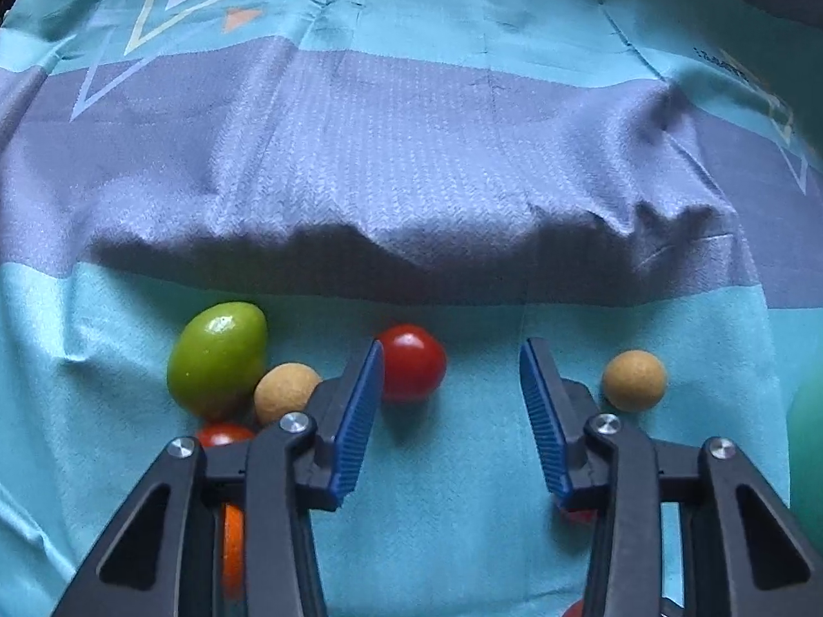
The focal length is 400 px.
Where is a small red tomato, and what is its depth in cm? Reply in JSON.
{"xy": [416, 358], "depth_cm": 12.6}
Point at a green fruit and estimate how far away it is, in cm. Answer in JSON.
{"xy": [218, 358], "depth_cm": 10.5}
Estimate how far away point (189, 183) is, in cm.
13.8
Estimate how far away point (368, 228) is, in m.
0.13
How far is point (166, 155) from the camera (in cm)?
15.3
